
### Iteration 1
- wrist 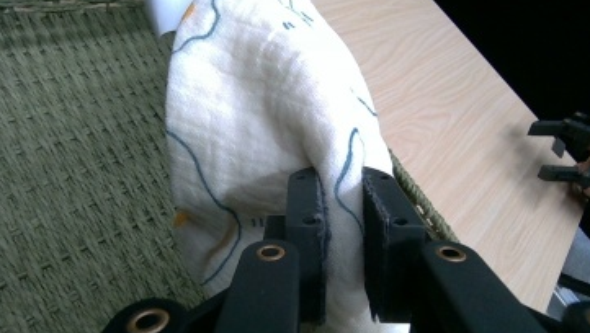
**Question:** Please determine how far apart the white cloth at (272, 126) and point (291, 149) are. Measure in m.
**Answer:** roughly 0.010 m


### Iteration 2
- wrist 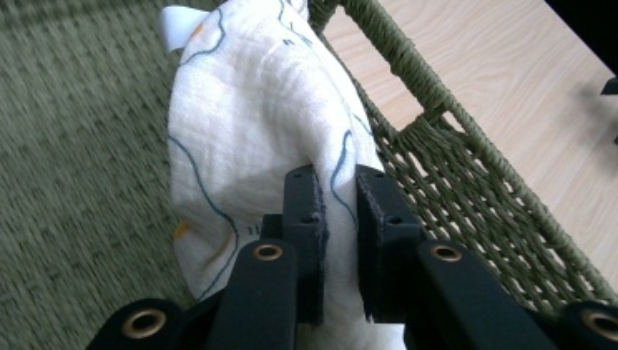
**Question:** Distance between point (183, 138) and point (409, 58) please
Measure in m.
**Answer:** roughly 0.127 m

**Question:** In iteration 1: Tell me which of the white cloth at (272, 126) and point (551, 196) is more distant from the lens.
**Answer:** point (551, 196)

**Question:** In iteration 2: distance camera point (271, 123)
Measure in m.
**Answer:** roughly 0.109 m

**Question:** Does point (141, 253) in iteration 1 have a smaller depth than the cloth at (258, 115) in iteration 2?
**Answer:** no

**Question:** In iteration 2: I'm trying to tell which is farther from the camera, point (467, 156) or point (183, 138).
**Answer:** point (467, 156)

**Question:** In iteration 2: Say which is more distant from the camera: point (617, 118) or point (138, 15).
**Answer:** point (617, 118)

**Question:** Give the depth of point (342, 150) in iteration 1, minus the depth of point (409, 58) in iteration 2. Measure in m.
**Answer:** -0.092 m

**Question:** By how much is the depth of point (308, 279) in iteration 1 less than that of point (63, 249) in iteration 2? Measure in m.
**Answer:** 0.116 m

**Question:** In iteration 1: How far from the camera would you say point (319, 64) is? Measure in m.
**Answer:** roughly 0.102 m

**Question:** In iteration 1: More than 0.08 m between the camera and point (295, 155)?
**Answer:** yes

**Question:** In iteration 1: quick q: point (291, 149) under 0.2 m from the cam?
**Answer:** yes

